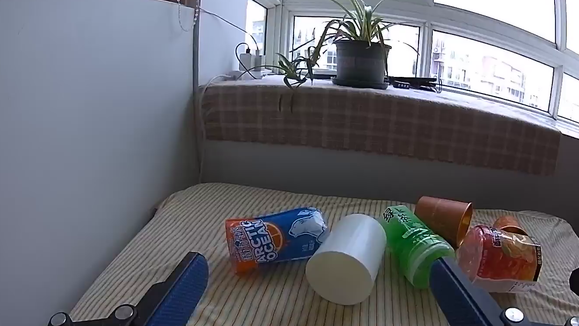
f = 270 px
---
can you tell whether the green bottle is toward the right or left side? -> right
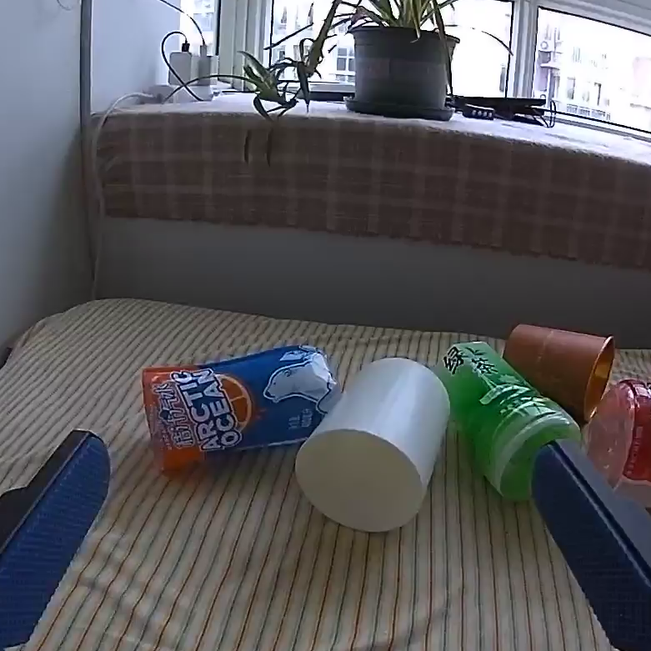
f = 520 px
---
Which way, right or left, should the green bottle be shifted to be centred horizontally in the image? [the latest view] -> left
